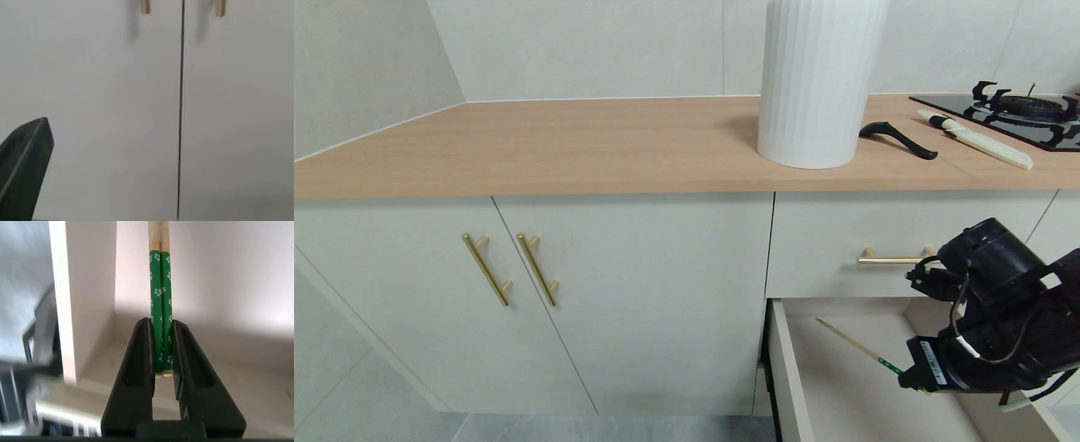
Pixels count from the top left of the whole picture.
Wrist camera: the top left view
The spot at (241, 72) is at a depth of 44.7 centimeters.
Measured from the camera, the spot at (200, 17) is 40.9 centimeters away.
The distance from the camera to the cabinet doors at (255, 83) is 45.6 centimeters.
Relative to the camera, the spot at (210, 148) sits at a depth of 53.0 centimeters.
Of the two, the spot at (218, 135) and the spot at (292, 73), the farther is the spot at (218, 135).
